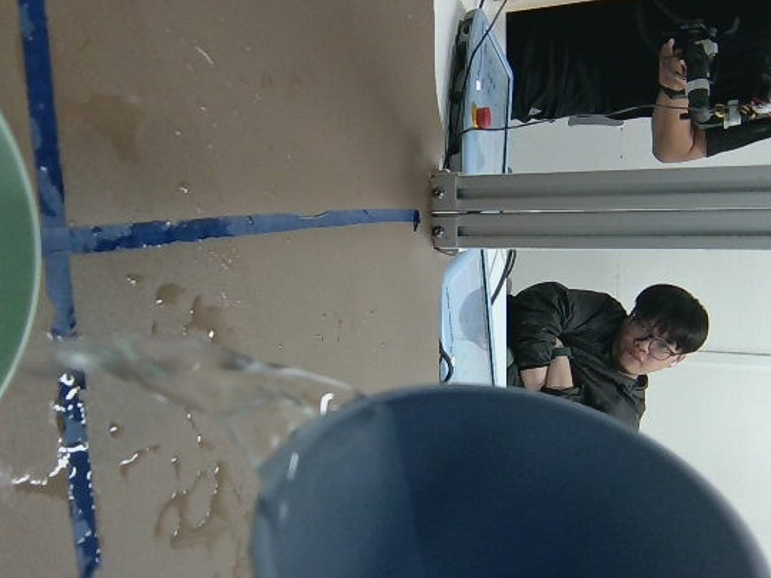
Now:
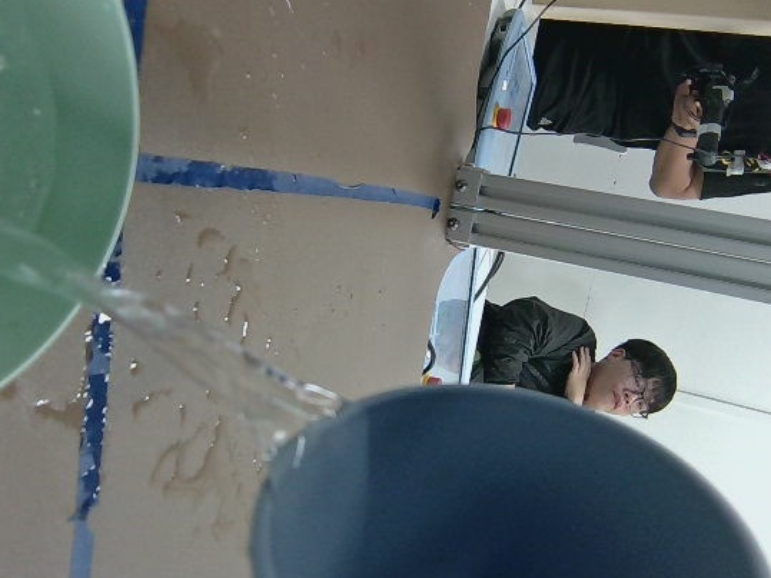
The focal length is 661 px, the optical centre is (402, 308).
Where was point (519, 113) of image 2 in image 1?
[501, 109]
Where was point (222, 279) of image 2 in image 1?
[192, 330]
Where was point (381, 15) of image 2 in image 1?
[312, 46]
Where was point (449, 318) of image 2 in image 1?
[467, 322]
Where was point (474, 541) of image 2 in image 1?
[416, 544]
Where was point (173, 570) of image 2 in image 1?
out of view
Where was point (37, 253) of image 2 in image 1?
out of view
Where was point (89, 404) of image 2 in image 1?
[72, 472]
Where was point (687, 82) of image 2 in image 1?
[669, 43]
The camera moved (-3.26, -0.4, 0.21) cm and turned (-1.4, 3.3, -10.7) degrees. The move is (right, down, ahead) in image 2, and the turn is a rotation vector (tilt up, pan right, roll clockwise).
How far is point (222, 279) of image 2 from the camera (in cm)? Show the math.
Same point in image 1: (192, 330)
Lens distortion: small
With the camera's turn undone = (192, 330) rotated by (1.4, -3.3, 10.7) degrees = (150, 270)
Shift in x = 150 − 222 = -72 px
Pixels from centre = 150 − 402 = -252 px
Depth = (focal length × move right − pixels from centre × move ahead) / shift = (661 × (-3.26) − (-252) × 0.21) / (-72) = (-2154.86 − (-52.92)) / (-72) = -2101.94 / (-72) = 29.2 cm
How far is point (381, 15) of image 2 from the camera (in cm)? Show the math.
Same point in image 1: (312, 46)
Lens distortion: small
With the camera's turn undone = (312, 46) rotated by (1.4, -3.3, 10.7) degrees = (325, 9)
Shift in x = 325 − 381 = -56 px
Pixels from centre = 325 − 402 = -77 px
Depth = (focal length × move right − pixels from centre × move ahead) / shift = (661 × (-3.26) − (-77) × 0.21) / (-56) = (-2154.86 − (-16.17)) / (-56) = -2138.69 / (-56) = 38.2 cm
